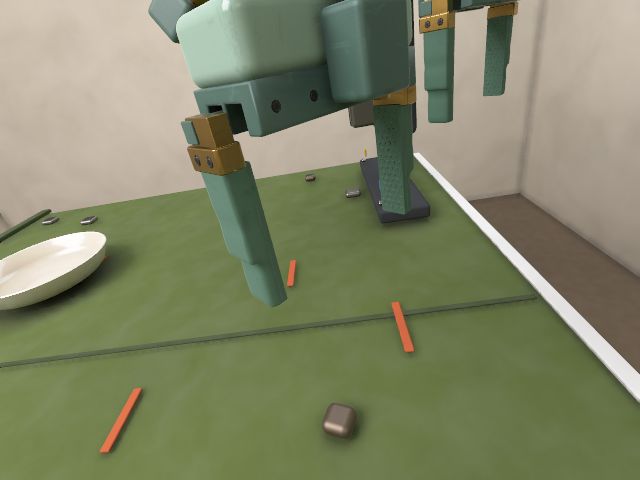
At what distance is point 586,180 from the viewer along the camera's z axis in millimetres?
1620

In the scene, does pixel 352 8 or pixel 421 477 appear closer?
pixel 352 8

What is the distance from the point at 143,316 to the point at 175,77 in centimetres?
183.4

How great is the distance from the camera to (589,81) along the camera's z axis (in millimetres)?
1512

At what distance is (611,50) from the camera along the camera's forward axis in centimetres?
137.4

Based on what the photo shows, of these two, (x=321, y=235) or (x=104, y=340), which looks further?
(x=321, y=235)

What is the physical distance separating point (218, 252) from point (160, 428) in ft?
1.12

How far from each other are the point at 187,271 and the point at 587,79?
188.7 cm

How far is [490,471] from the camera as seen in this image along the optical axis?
0.822ft

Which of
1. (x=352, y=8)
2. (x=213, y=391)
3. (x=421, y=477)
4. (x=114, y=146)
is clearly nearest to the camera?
(x=352, y=8)

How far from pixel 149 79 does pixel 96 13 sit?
37.0cm

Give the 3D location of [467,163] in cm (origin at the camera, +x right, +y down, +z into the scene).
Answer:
(94.2, -48.8, 214.7)

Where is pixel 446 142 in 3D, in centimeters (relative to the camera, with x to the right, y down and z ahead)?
(78.3, -60.4, 208.2)

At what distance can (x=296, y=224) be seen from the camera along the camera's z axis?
2.221 feet

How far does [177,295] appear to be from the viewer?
526 mm

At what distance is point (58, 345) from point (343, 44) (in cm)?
55.0

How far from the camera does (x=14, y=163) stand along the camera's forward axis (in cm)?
214.2

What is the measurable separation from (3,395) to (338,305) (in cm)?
41.7

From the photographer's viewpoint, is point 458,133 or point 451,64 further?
point 458,133

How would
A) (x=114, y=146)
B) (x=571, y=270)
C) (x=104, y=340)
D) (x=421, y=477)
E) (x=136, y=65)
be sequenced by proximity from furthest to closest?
(x=114, y=146)
(x=136, y=65)
(x=571, y=270)
(x=104, y=340)
(x=421, y=477)

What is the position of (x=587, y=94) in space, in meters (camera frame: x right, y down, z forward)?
(1.220, -0.664, 1.534)

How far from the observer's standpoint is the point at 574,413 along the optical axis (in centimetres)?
27.6

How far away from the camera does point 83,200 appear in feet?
7.43
